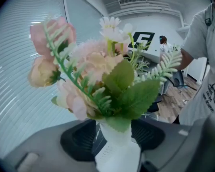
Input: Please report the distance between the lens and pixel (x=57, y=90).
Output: Roughly 36.1 cm.
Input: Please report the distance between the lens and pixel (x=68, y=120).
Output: Roughly 39.2 cm.
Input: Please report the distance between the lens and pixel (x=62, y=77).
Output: Roughly 40.2 cm.
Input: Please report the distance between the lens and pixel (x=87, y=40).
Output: Roughly 64.5 cm.
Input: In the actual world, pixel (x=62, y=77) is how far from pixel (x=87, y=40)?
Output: It's about 57.6 cm.
